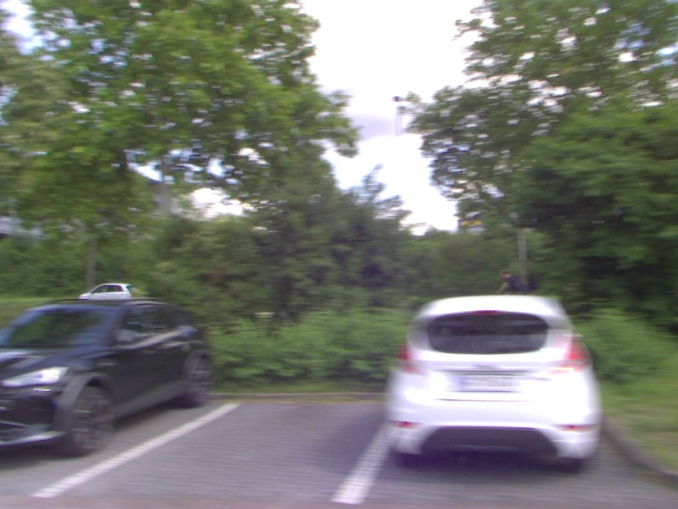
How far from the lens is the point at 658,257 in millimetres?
12002

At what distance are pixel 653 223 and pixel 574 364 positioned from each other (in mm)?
8092

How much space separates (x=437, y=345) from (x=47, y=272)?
6254 cm

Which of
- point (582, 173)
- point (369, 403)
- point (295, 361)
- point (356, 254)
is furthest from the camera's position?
point (356, 254)

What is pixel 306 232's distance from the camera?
1486cm

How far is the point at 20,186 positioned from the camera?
9919 mm

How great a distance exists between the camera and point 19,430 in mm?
5741

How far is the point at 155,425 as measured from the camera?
7764mm

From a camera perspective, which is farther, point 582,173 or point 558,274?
point 558,274

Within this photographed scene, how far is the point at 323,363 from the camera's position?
9882 millimetres

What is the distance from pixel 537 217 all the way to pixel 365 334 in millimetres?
6280

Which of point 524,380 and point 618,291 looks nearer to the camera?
point 524,380

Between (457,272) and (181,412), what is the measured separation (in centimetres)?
772

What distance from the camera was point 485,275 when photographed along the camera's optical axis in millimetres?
13848

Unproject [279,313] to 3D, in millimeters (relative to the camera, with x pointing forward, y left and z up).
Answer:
(15002, 1382, -1360)

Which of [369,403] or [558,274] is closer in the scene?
[369,403]

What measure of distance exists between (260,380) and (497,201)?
34817 millimetres

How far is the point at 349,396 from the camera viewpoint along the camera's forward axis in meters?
9.07

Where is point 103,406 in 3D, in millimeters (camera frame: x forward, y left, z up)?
(6655, 2453, -1529)

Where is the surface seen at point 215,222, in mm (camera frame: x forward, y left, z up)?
(15374, 2923, 696)

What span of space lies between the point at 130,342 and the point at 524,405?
15.0 feet

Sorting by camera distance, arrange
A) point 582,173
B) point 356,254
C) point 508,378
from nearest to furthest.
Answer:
point 508,378 < point 582,173 < point 356,254

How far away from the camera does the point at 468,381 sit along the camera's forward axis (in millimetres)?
4868
